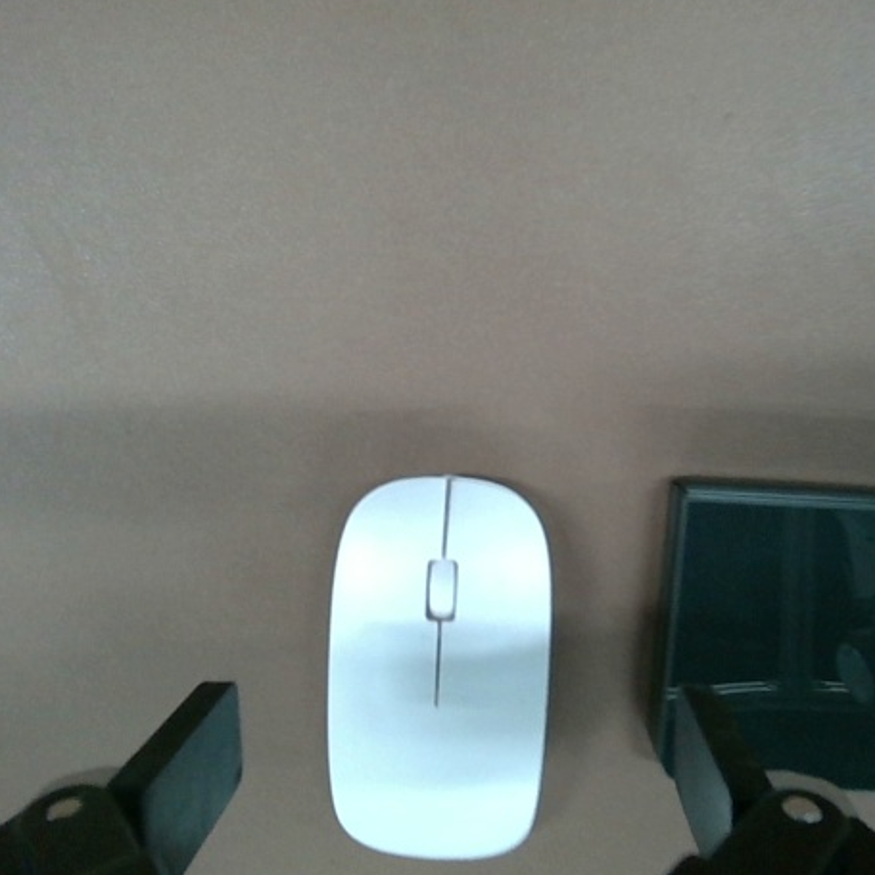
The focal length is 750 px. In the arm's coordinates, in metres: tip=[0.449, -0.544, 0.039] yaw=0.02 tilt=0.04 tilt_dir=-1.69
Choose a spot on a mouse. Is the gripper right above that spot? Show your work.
Mouse: at (442, 574)
Going straight down, the gripper lands at: (464, 681)
Offset right in the image ≈ -0.004 m
Offset up in the image ≈ 0.028 m
Image right, in the arm's axes = (cos(yaw), sin(yaw)) = (cos(0.02), sin(0.02)) = (1.000, 0.020)
Image up, in the arm's axes = (-sin(yaw), cos(yaw)) = (-0.020, 1.000)
Move = offset right * image right + offset up * image up = -0.004 * (1.000, 0.020) + 0.028 * (-0.020, 1.000) = (-0.005, 0.028) m
Goal = tip + move = (0.449, -0.544) + (-0.005, 0.028) = (0.444, -0.516) m
Distance to move = sqrt((-0.005)^2 + 0.028^2) = 0.028 m
Lined up (within 0.02 m)? 0.028 >= 0.02, so no
